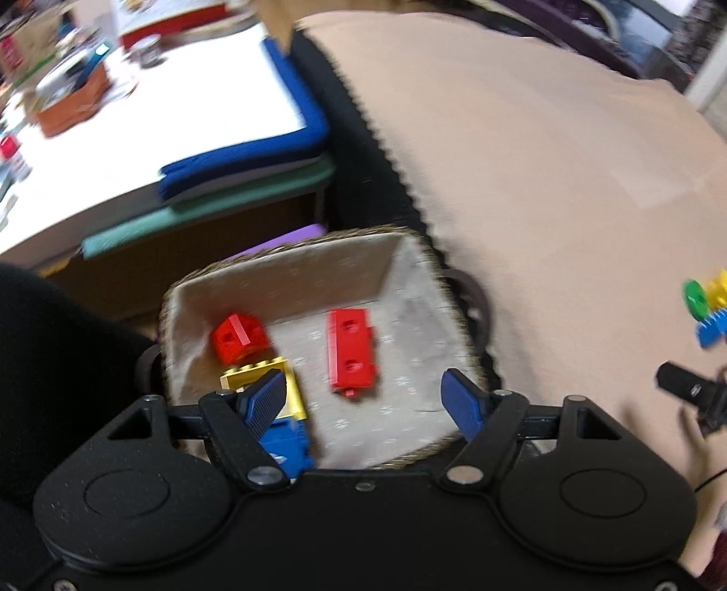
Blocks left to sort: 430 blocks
> Looking at this photo, what's the depth of the smaller red block located at <240, 338>, in cm? A rough figure will do. Say it as you would aloud.
twenty-eight centimetres
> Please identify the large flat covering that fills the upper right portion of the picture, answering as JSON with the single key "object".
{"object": "peach cloth"}
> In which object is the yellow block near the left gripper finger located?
In the basket
> What distance is the long red block located at <352, 352> from the camera at, in cm? A rough figure will do. Say it as you would aloud.
thirty centimetres
> How much distance lies between the beige cloth located at <545, 182> and the blue block located at <288, 443>, point to point, in cm? A rough figure will do. Say it as you would aloud.
thirty-two centimetres
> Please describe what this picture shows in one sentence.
A black gripper with blue fingertips is positioned above a light-lined basket holding red, yellow and blue blocks, between a cluttered white table and a peach-coloured surface.
> Please tell me whether the blue block located at <288, 443> or the beige cloth located at <545, 182> is farther from the camera.
the beige cloth
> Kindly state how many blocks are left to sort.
430 blocks
